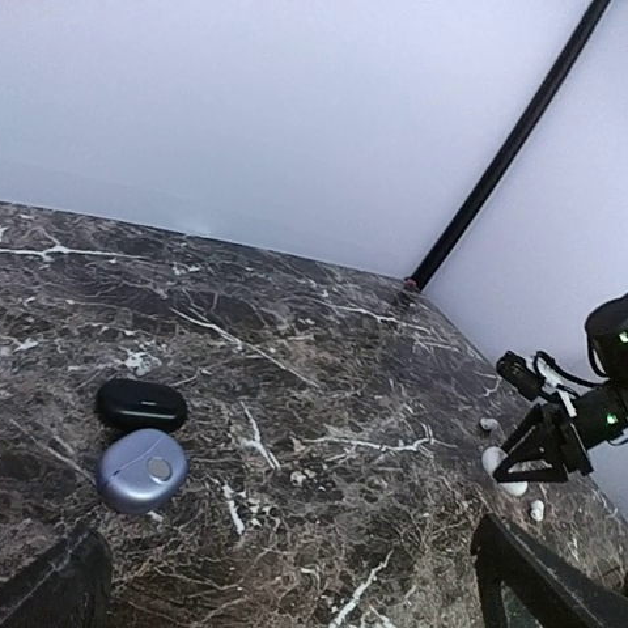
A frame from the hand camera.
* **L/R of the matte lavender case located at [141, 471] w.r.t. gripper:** left
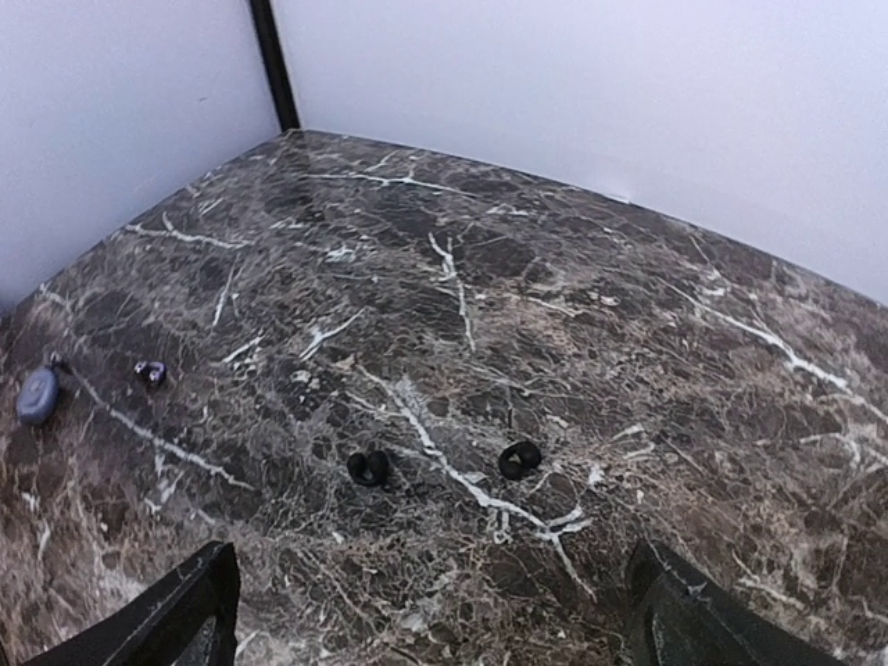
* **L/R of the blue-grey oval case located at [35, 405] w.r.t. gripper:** left
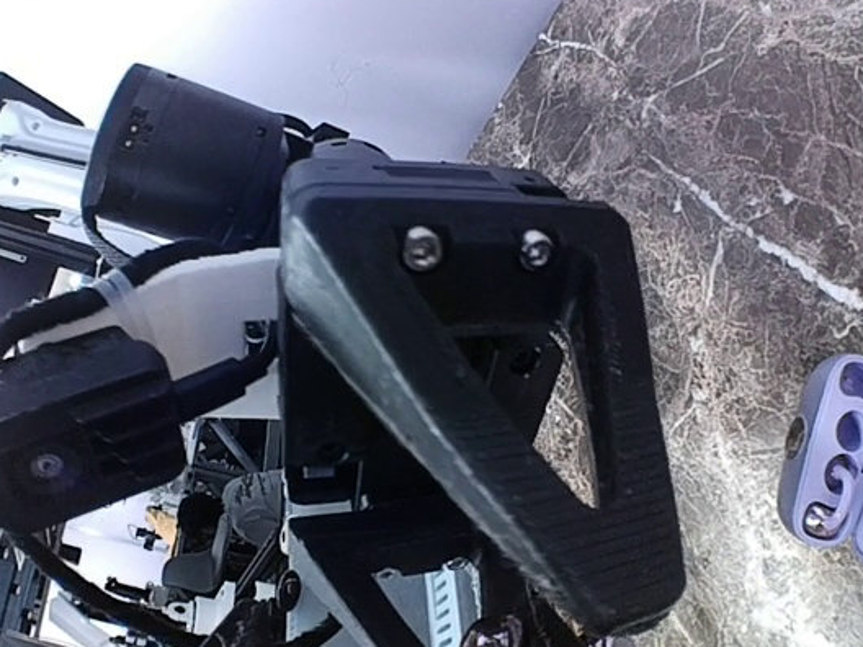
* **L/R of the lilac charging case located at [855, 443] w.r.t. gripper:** right
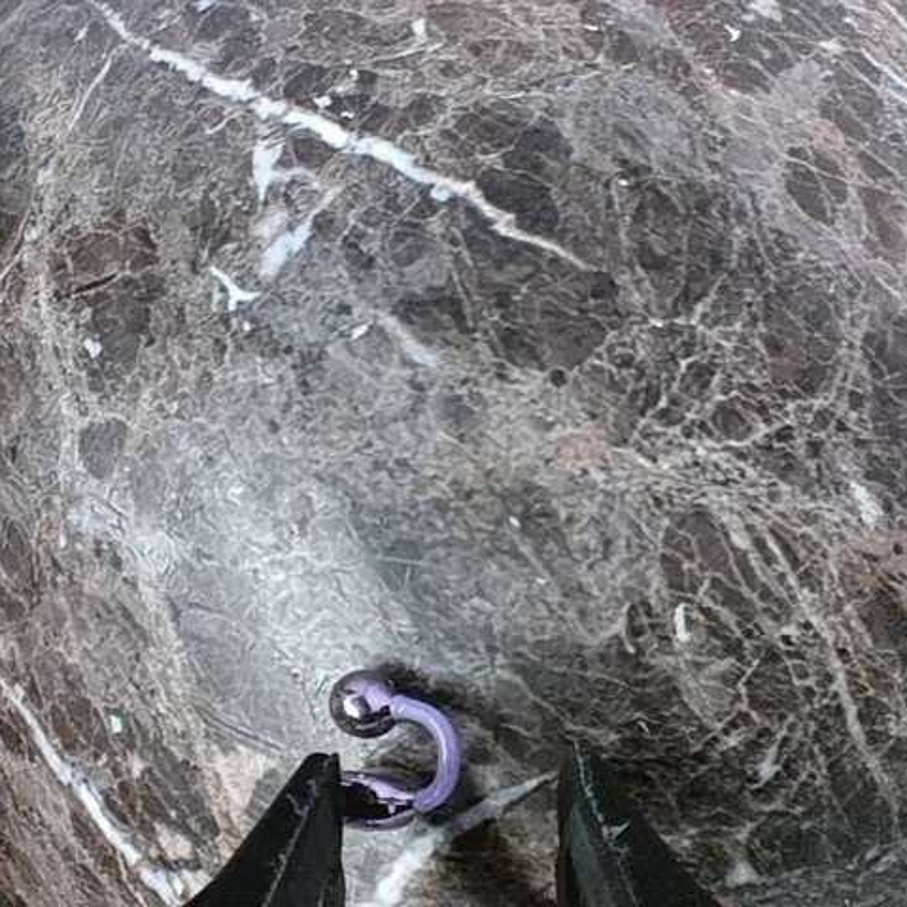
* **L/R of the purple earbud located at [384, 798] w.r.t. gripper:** left
